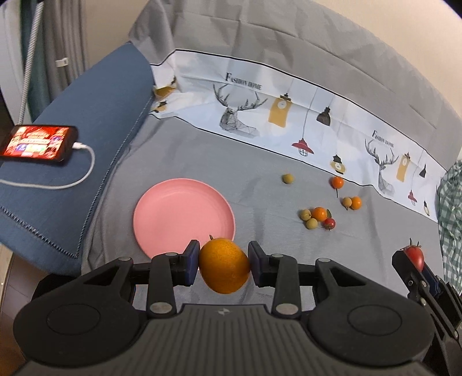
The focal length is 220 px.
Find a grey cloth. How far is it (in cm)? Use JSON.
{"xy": [167, 149], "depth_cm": 51.9}
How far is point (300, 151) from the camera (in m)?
0.647
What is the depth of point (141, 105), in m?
0.511
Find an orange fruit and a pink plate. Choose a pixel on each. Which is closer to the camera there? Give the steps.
Orange fruit: at (223, 264), depth ≈ 12.4 cm
Pink plate: at (177, 210), depth ≈ 43.9 cm
Compare the depths: 12.4 < 43.9
Closer: orange fruit
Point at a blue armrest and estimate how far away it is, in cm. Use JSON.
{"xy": [44, 226], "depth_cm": 22.7}
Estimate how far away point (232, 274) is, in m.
0.123
